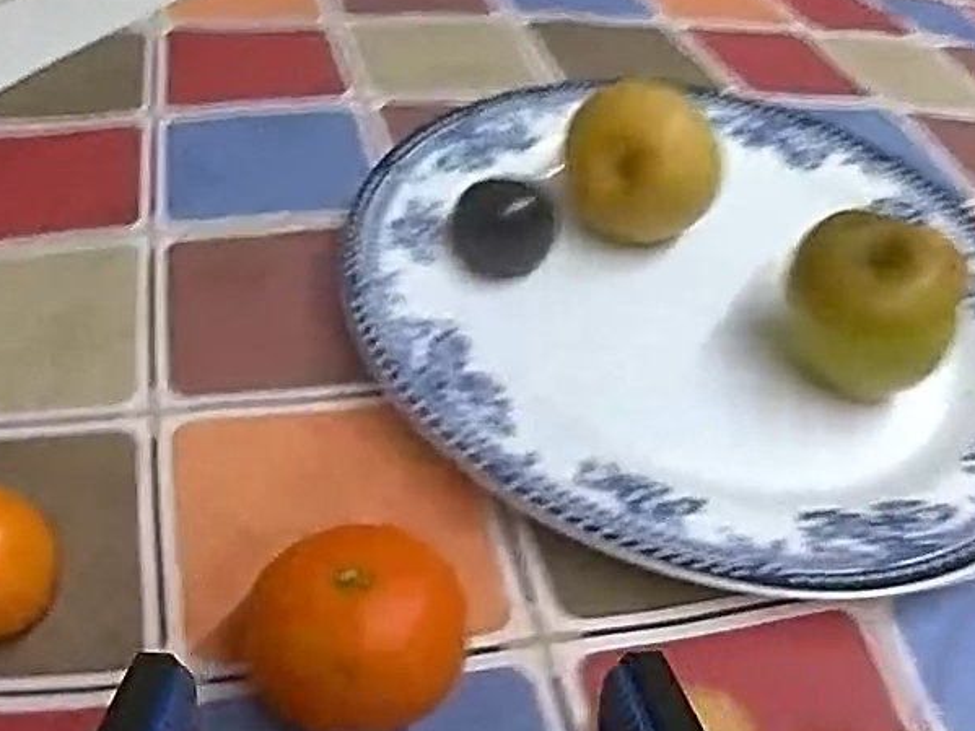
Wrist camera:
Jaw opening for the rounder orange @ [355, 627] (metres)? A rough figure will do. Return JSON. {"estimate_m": 0.04}
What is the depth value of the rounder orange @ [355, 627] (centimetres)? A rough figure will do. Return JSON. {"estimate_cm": 17}
